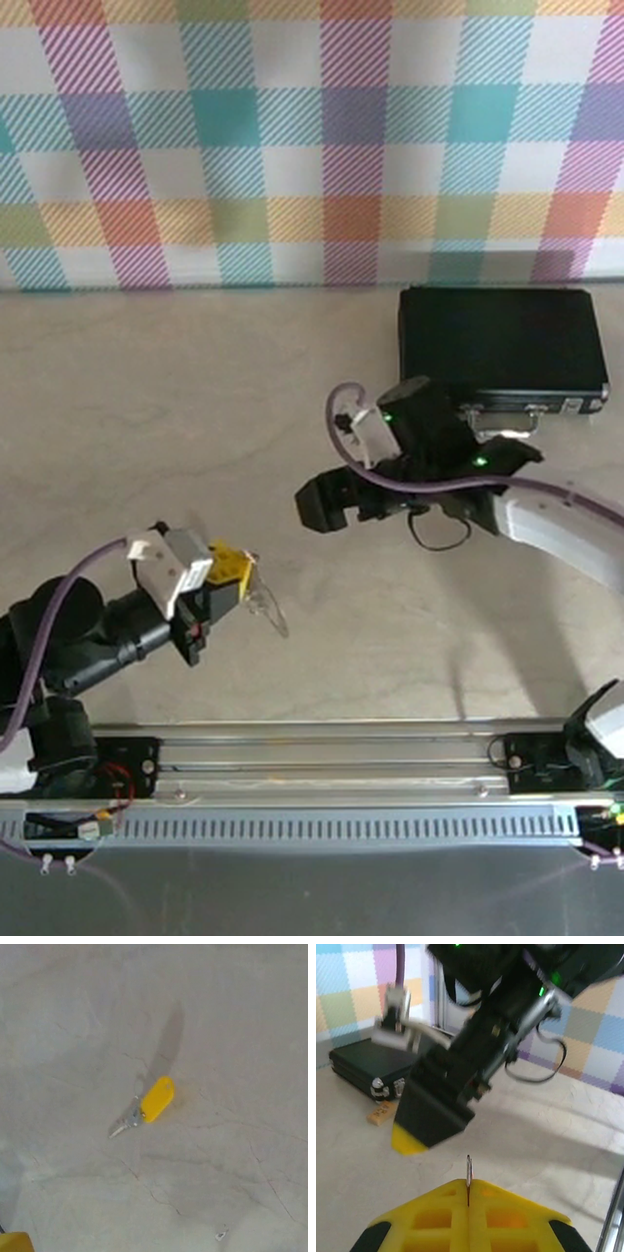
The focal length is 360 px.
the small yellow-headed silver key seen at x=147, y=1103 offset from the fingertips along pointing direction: 0.20 m
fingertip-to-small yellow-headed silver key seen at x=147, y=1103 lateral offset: Left: 0.04 m
